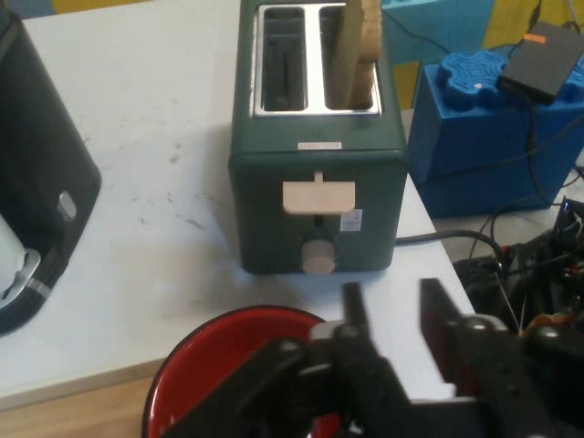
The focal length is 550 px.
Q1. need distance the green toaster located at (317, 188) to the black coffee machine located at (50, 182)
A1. Somewhere around 242 millimetres.

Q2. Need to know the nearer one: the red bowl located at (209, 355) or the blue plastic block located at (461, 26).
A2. The red bowl sits closer.

